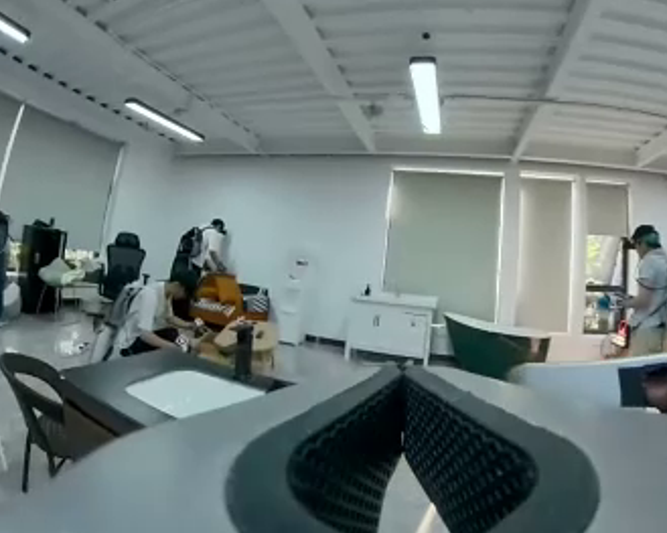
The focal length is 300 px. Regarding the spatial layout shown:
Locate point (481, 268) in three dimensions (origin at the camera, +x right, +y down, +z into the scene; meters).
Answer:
(1.938, 0.064, 3.736)

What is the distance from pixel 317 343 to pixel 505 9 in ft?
13.96

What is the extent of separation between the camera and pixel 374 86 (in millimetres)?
2686

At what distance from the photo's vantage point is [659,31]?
3.094 ft

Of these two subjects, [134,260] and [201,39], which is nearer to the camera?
[201,39]

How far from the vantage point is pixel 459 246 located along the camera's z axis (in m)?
3.83

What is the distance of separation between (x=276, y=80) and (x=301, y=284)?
101.48 inches

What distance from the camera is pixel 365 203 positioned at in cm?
420.5

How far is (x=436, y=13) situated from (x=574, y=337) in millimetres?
4007

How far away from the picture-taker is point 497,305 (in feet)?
11.94

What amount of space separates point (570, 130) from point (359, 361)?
3780mm

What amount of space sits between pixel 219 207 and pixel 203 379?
4.35m

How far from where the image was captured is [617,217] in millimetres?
3076

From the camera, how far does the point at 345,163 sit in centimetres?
431.6

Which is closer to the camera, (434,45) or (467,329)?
(434,45)

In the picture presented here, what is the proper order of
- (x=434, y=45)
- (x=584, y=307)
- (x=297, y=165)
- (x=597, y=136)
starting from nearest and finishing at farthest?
(x=434, y=45) < (x=597, y=136) < (x=584, y=307) < (x=297, y=165)

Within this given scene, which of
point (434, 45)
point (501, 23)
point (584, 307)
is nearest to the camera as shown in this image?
point (501, 23)

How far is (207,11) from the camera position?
186.5 cm

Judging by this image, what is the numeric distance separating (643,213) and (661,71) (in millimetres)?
2390

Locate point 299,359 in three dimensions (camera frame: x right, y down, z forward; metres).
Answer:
(-0.421, 1.105, 3.673)

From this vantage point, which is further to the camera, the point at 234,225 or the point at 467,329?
the point at 234,225

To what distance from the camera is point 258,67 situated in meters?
2.63

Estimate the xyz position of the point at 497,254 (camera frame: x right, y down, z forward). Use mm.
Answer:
(2156, -120, 3663)
